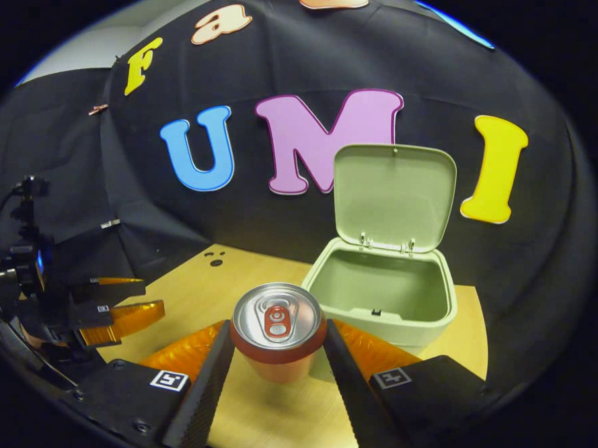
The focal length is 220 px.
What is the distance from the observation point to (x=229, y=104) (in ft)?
1.590

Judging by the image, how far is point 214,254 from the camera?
0.857 m

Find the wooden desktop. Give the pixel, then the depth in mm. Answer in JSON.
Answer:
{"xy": [196, 288], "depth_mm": 629}

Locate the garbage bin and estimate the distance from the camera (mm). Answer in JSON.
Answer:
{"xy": [385, 321], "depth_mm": 189}

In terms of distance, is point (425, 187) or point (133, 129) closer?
point (425, 187)

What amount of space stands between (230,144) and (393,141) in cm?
42.9

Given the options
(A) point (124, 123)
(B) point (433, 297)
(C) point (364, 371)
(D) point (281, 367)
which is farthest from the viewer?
(A) point (124, 123)

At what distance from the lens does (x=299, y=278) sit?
0.680 m

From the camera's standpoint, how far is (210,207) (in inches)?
29.10

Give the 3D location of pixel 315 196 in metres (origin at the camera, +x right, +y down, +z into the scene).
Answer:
(0.045, -0.082, 0.560)

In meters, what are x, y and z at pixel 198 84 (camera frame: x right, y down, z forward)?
(-0.282, -0.481, 0.462)

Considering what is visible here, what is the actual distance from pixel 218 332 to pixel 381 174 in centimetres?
30.8

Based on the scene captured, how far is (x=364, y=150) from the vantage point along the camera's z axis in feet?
0.971

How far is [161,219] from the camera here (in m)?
0.858

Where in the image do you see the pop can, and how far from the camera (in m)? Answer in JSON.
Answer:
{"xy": [276, 324], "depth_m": 0.106}

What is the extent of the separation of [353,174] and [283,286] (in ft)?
0.829

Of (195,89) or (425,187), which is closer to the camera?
(425,187)

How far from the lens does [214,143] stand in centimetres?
55.8

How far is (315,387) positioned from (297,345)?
35.3 cm

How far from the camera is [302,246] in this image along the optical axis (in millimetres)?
701
